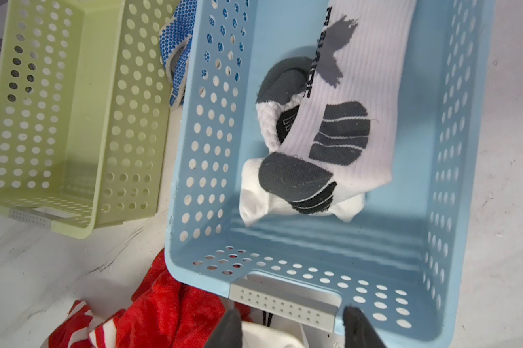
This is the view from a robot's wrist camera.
finger alignment to the blue basket near column 449, row 105 - right: 11.7 cm, up: 4.0 cm
